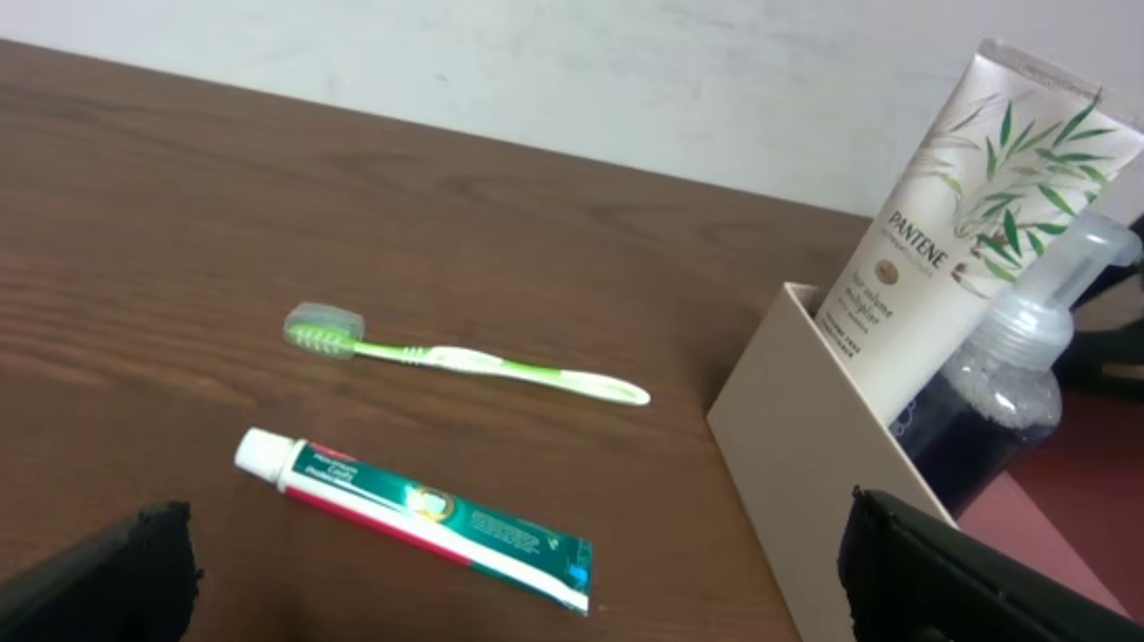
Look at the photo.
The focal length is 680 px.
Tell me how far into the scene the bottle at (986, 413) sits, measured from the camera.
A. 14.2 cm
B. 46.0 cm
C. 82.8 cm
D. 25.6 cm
D
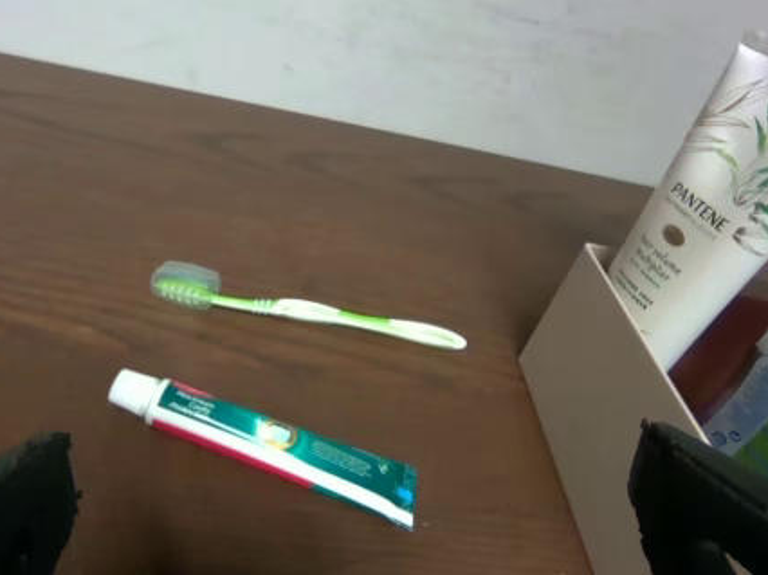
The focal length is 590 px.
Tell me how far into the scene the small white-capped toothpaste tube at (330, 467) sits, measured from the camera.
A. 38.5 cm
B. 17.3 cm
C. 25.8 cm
C
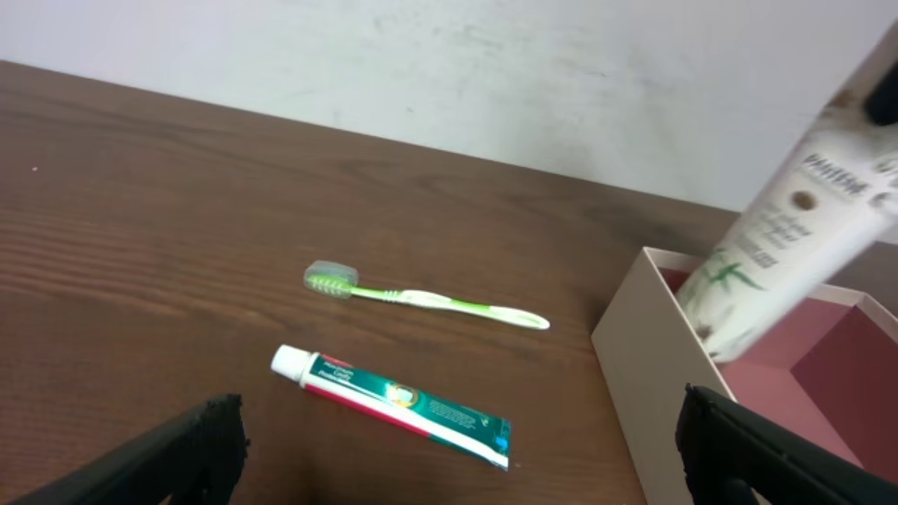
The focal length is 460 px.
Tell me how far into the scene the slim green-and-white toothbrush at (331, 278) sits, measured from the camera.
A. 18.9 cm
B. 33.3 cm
B
